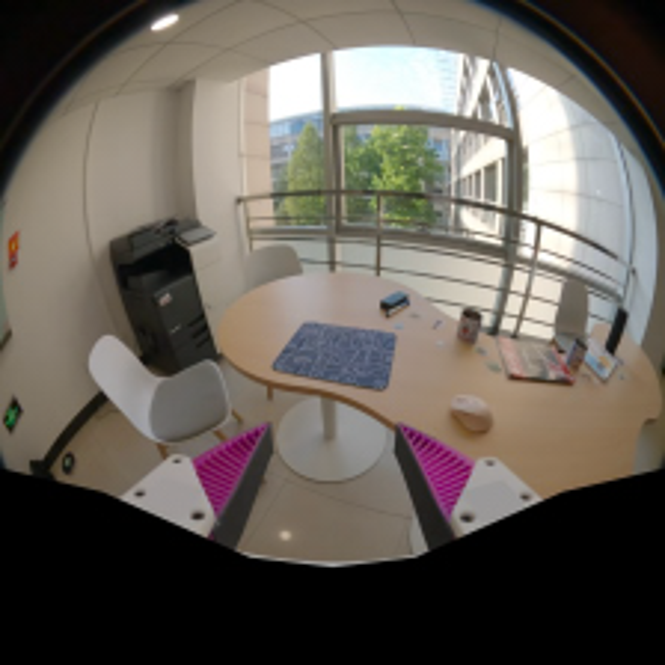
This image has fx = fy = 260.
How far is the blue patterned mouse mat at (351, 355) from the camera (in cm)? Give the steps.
Real size ≈ 30.4 cm
Edges: (286, 345), (391, 362)
Size in pixels = √((391 − 286)² + (362 − 345)²) = 106 px
Depth = focal length × real size ÷ size in pixels = 260 × 30.4 ÷ 106 = 74.6 cm
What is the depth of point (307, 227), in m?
2.285
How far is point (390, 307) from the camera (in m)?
0.906
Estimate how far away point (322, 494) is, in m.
1.057
